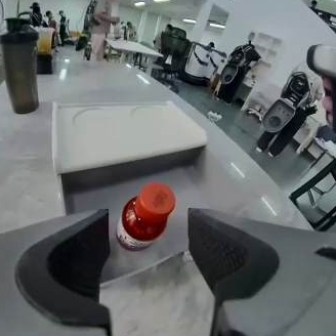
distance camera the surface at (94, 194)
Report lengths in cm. I'd estimate 22.0 centimetres.
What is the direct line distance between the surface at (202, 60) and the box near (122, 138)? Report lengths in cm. The distance is about 426.5 centimetres.
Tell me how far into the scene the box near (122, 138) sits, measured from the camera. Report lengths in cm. Close to 21.7 centimetres.
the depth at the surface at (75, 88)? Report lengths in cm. Somewhere near 41.3 centimetres.
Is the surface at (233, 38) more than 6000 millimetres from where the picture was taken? no
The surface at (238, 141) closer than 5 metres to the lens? yes
